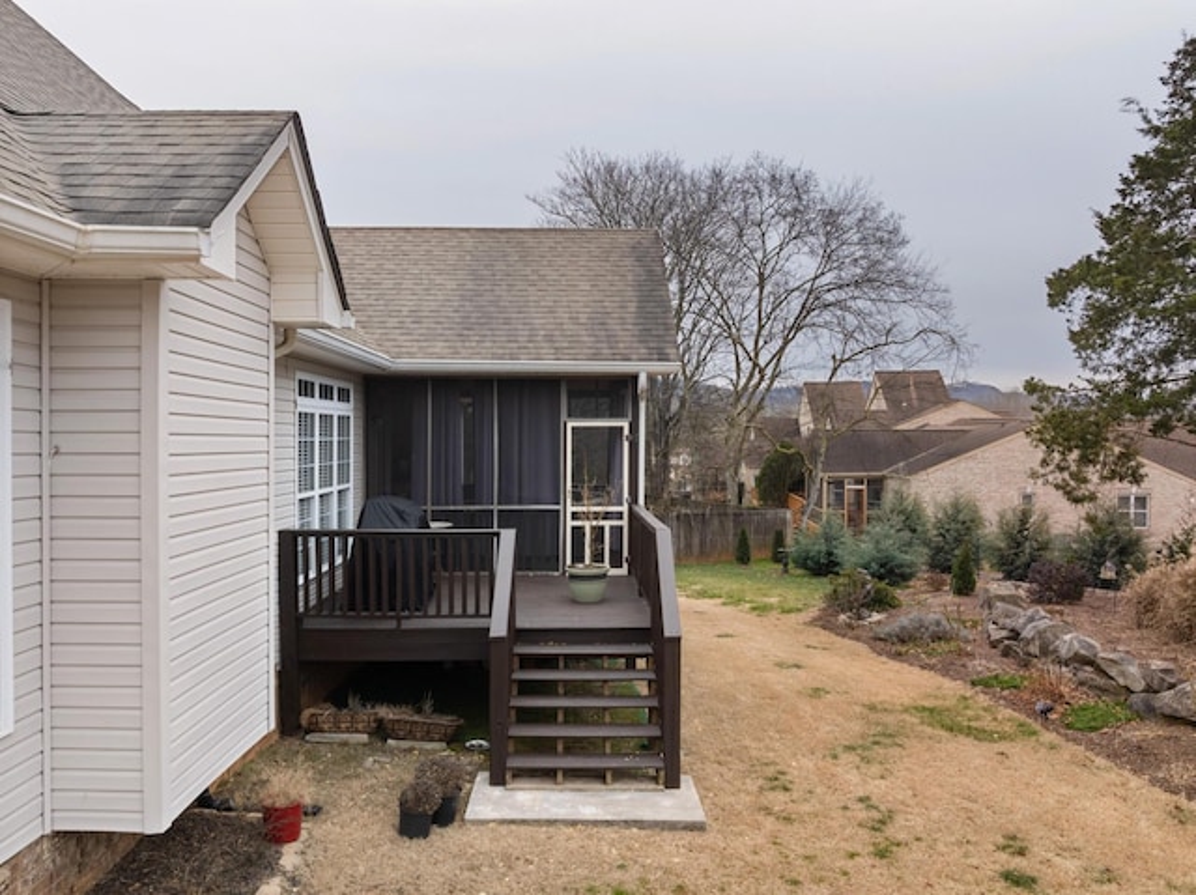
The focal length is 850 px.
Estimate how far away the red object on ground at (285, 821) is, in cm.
512.9
